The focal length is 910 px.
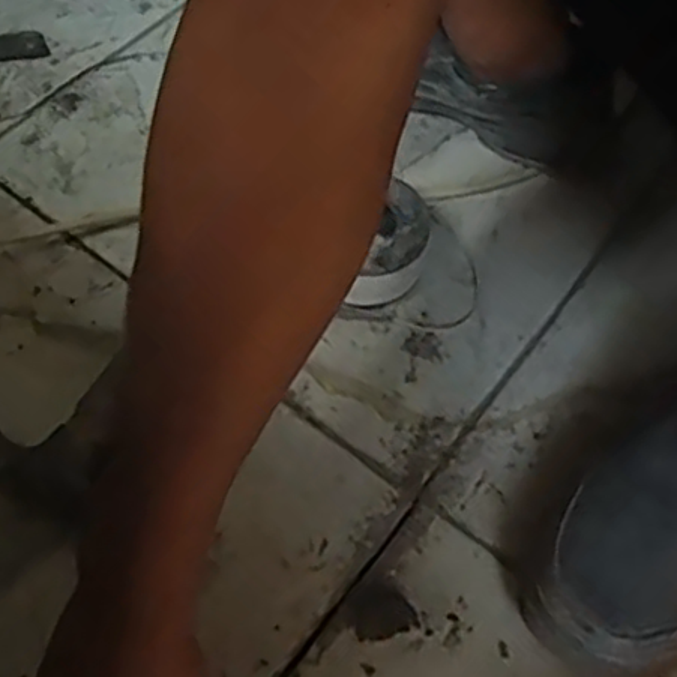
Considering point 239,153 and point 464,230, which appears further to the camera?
point 464,230

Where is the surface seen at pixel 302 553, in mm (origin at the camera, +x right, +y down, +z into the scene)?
(-20, 116, 517)

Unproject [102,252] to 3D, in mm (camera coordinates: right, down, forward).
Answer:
(-161, -60, 615)

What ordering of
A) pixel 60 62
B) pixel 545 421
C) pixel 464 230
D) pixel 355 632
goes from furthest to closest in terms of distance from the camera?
pixel 60 62, pixel 464 230, pixel 545 421, pixel 355 632

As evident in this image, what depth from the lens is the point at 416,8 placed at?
0.30 meters

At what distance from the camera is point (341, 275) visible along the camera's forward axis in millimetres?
341

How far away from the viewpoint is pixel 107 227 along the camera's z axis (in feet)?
2.03

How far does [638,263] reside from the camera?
0.62 meters

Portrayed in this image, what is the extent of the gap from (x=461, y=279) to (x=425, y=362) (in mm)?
68

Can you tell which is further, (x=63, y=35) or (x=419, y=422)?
(x=63, y=35)

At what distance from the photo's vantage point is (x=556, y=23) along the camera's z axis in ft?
1.92

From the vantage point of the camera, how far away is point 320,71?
294mm

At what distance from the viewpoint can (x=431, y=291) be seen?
60.4 centimetres

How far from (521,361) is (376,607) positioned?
0.18 m

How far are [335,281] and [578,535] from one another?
0.706ft

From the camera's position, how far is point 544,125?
23.99 inches

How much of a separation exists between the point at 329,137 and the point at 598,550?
0.27 m

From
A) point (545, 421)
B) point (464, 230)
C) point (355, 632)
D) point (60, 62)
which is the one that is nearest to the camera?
point (355, 632)

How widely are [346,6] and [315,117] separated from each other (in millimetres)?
38

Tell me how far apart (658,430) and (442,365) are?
0.469ft

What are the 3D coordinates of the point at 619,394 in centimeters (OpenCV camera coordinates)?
(17.3, 3.2, 56.6)

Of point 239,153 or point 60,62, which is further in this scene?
point 60,62

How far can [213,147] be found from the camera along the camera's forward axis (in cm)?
30.1
